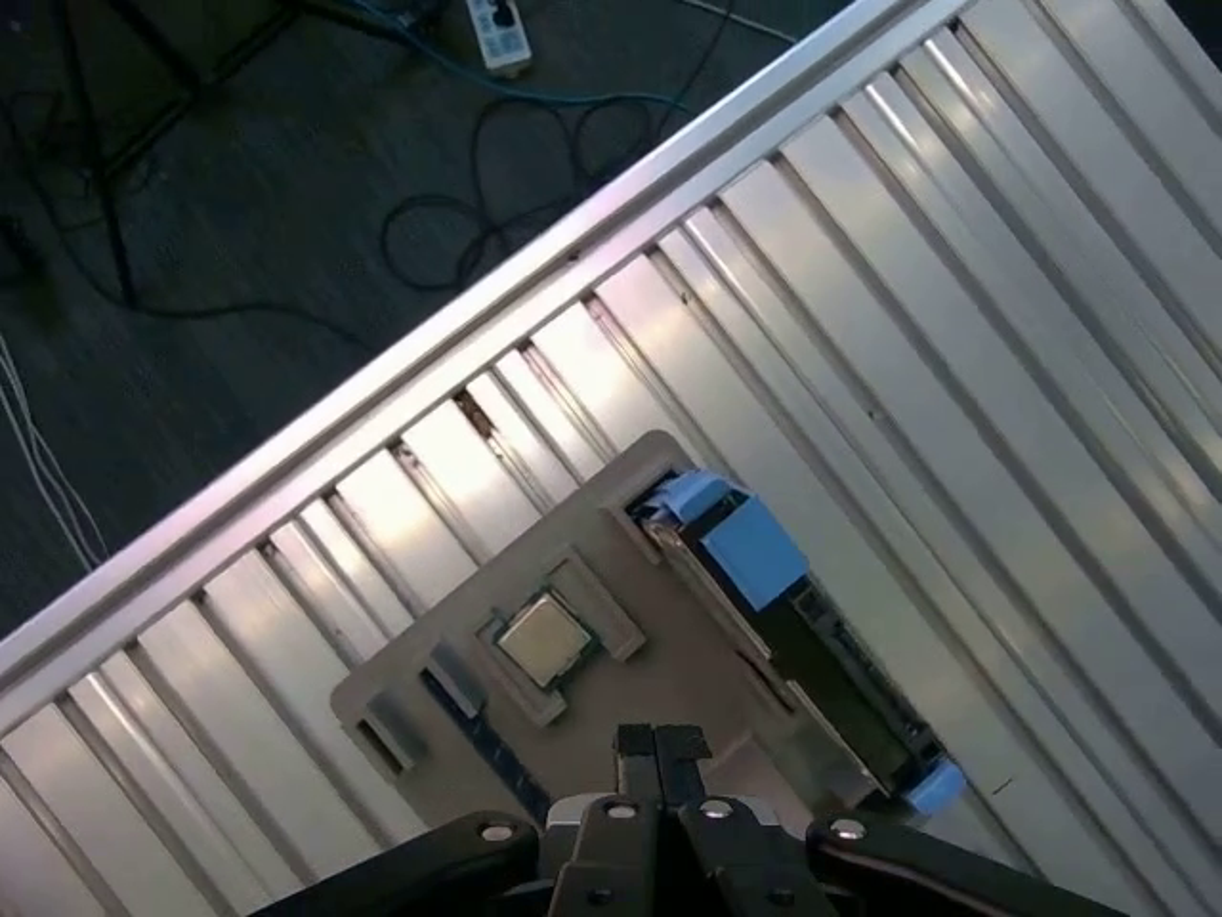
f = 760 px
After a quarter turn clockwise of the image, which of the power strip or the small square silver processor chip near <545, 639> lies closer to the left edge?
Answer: the small square silver processor chip
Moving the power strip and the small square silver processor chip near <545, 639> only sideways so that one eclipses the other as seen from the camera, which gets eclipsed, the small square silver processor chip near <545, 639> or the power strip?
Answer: the power strip
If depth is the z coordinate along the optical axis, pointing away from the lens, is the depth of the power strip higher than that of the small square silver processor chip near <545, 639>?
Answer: yes
